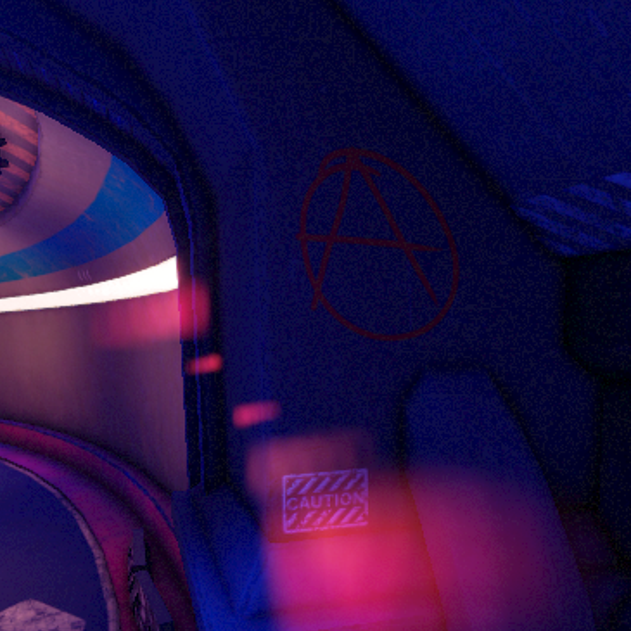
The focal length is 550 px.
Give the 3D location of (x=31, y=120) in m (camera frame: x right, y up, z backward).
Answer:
(-6.53, 4.43, -12.44)

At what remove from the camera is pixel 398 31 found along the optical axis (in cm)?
532

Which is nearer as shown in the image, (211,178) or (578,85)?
(578,85)

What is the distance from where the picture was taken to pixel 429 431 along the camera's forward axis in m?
5.49

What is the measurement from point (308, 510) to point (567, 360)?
322 cm

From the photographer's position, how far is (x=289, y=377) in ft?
17.6

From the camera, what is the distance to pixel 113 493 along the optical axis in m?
20.3

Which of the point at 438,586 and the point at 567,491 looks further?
the point at 567,491

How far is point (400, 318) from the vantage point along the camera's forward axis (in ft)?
18.9

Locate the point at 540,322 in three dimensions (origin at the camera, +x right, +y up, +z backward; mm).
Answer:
(2284, -128, -6280)

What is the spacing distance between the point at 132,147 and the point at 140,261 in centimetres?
751

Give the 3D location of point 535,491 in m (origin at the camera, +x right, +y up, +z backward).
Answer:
(1.95, -1.63, -5.24)

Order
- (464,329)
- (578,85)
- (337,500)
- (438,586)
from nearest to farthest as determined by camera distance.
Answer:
(578,85), (438,586), (337,500), (464,329)

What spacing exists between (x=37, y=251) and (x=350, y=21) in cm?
2198

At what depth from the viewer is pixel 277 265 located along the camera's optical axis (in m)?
5.33

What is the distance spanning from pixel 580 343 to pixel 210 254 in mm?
4533

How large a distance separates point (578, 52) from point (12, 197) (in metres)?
19.9

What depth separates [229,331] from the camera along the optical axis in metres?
6.85

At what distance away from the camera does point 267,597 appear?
16.1ft

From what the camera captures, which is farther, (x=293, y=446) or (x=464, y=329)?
(x=464, y=329)

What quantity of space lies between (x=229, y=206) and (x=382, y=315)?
2261mm

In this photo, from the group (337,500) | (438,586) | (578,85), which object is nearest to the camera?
(578,85)

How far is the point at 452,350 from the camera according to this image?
5940mm
